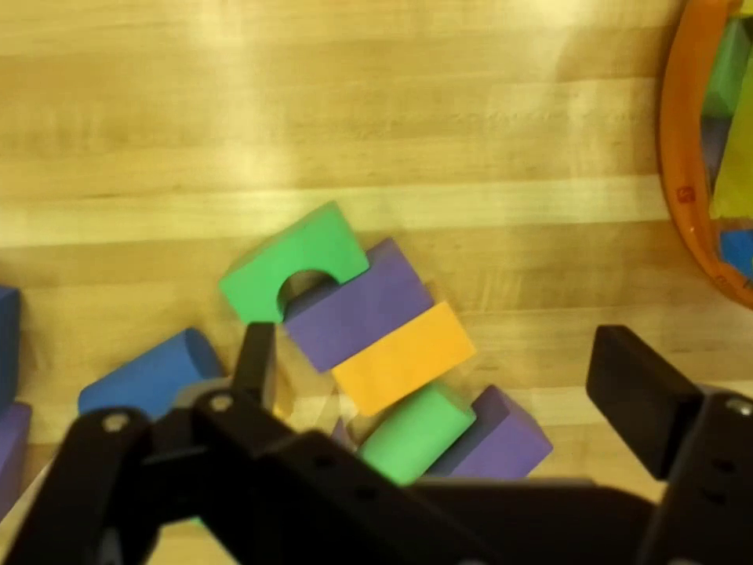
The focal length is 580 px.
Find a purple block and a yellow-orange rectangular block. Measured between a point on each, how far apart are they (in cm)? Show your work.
Purple block: pixel (340, 316), depth ≈ 31.1 cm
Yellow-orange rectangular block: pixel (427, 346), depth ≈ 31.6 cm
Difference in the image plane ≈ 5.1 cm
Depth difference = 31.6 - 31.1 = 0.5 cm
Distance = sqrt(difference in the image plane^2 + depth difference^2) = sqrt(5.1^2 + 0.5^2) = 5.1 cm
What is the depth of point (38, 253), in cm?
34.6
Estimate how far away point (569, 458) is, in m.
0.39
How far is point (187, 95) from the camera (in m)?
0.32
